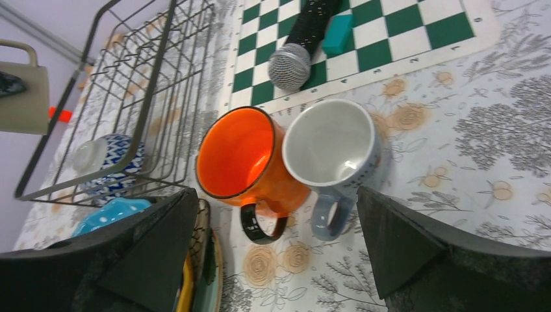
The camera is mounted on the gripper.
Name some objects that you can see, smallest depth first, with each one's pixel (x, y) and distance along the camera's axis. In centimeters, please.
- white mug: [333, 147], 25.1 cm
- green plate: [208, 288], 27.3 cm
- orange mug: [239, 162], 30.8 cm
- green checkered board: [390, 38], 31.5 cm
- black microphone: [289, 67], 31.8 cm
- teal block: [338, 34], 34.0 cm
- blue patterned bowl: [105, 151], 39.8 cm
- black wire dish rack: [145, 85], 57.6 cm

